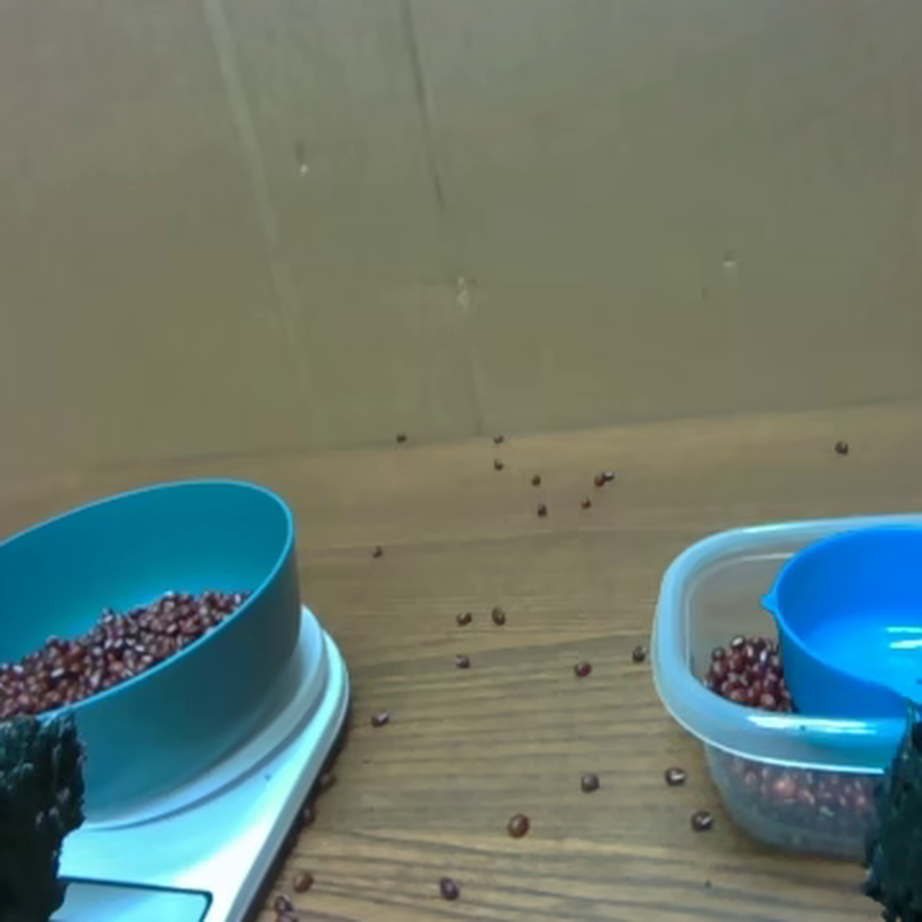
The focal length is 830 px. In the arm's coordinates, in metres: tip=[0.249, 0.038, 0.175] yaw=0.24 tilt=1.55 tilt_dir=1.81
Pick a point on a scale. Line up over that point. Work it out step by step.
Scale: at (170, 861)
Going straight down, the gripper lands: below the picture
Gap right in the picture ≈ -0.147 m
Gap up in the picture ≈ 0.136 m
Picture right, in the arm's axes = (cos(yaw), sin(yaw)) = (cos(0.24), sin(0.24)) = (0.971, 0.238)
Picture up, in the arm's axes = (-sin(yaw), cos(yaw)) = (-0.238, 0.971)
Move = gap right × picture right + gap up × picture up = -0.147 × (0.971, 0.238) + 0.136 × (-0.238, 0.971) = (-0.175, 0.097) m
Goal = tip + move = (0.249, 0.038) + (-0.175, 0.097) = (0.074, 0.135) m
Length of the move = √((-0.175)² + 0.097²) = 0.200 m
Lined up already (within 0.02 m)? 0.200 ≥ 0.02, so no
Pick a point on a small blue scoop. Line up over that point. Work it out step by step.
Small blue scoop: at (920, 618)
Going straight down, the gripper lands: below the picture
Gap right in the picture ≈ 0.139 m
Gap up in the picture ≈ 0.184 m
Picture right, in the arm's axes = (cos(yaw), sin(yaw)) = (cos(0.24), sin(0.24)) = (0.971, 0.238)
Picture up, in the arm's axes = (-sin(yaw), cos(yaw)) = (-0.238, 0.971)
Move = gap right × picture right + gap up × picture up = 0.139 × (0.971, 0.238) + 0.184 × (-0.238, 0.971) = (0.091, 0.212) m
Goal = tip + move = (0.249, 0.038) + (0.091, 0.212) = (0.340, 0.250) m
Length of the move = √(0.091² + 0.212²) = 0.231 m
Lined up already (within 0.02 m)? 0.231 ≥ 0.02, so no
